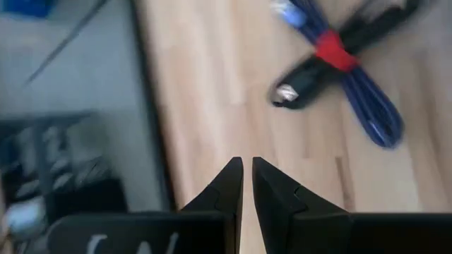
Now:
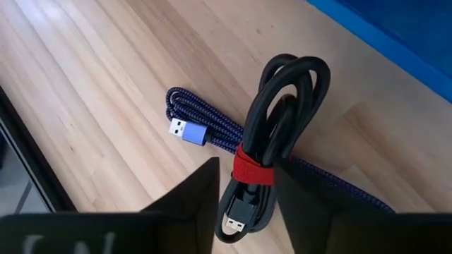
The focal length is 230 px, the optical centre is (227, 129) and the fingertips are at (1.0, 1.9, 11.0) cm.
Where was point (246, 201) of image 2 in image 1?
[310, 73]
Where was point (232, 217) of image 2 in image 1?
[290, 85]
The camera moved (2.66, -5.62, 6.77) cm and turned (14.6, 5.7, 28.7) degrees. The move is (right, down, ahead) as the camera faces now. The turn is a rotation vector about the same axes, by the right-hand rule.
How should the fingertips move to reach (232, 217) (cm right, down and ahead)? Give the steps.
Same point in image 1: (290, 85)
Lens distortion: small
With the camera's turn undone = (290, 85) rotated by (-14.6, -5.7, -28.7) degrees = (252, 124)
Parallax in y = 124 - 217 = -93 px
Pixels from centre = 124 - 129 = -5 px
Depth = (focal length · move down - pixels from centre · move ahead) / parallax = (230 · (-5.62) - (-5) · 6.77) / (-93) = (-1292.6 - (-33.85)) / (-93) = -1258.75 / (-93) = 13.5 cm
Right of the camera = (x - centre x) · depth / focal length = (232 - 227) · 13.5 / 230 = 0.3 cm
Down from the camera = (y - centre y) · depth / focal length = (217 - 129) · 13.5 / 230 = 5.2 cm
Offset = (right, down, depth) - fingertips = (0.3, 5.2, 13.5) - (1.0, 1.9, 11.0) = (-0.7, 3.3, 2.5) cm
Between the fingers? no
